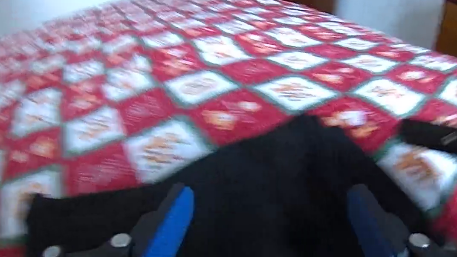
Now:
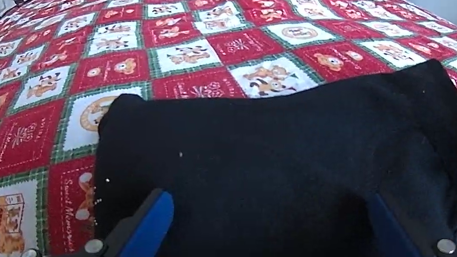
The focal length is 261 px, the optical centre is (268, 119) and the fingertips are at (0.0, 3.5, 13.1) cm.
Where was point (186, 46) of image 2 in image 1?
[94, 118]
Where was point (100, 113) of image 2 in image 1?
[24, 202]
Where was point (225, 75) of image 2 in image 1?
[122, 150]
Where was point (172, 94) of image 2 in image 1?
[78, 175]
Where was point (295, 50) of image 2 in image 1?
[190, 110]
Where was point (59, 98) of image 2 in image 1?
out of view
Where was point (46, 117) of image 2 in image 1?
out of view
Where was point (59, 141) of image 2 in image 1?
out of view
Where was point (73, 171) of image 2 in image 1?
[12, 256]
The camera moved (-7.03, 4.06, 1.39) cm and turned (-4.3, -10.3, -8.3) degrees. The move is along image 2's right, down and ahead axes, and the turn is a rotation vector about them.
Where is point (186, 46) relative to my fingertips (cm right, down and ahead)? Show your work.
Same point in image 1: (94, 118)
Lens distortion: noticeable, but triangulation still works here
Corrected for the turn = (94, 118) rotated by (4.3, 10.3, 8.3) degrees = (157, 80)
Shift in y = 80 − 46 = 34 px
Pixels from centre = 80 − 119 = -39 px
Depth = (focal length × move down − pixels from centre × move ahead) ÷ shift = (261 × 4.06 − (-39) × 1.39) ÷ 34 = (1059.66 − (-54.21)) ÷ 34 = 1113.87 ÷ 34 = 32.8 cm
Right of the camera ≈ -11.1 cm
Down from the camera ≈ -9.9 cm
Offset = (right, down, depth) − fingertips = (-11.1, -9.9, 32.8) − (0.0, 3.5, 13.1) = (-11.1, -13.4, 19.7) cm
Is that point where the fingertips would close? no
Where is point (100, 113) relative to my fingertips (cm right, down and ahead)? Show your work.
Same point in image 1: (24, 202)
Lens distortion: too large to triangulate
Estimated depth ≈ 20.1 cm
Right of the camera ≈ -15.2 cm
Down from the camera ≈ -0.6 cm
Offset = (right, down, depth) − fingertips = (-15.2, -0.6, 20.1) − (0.0, 3.5, 13.1) = (-15.2, -4.1, 7.0) cm
Is that point where the fingertips would close? no
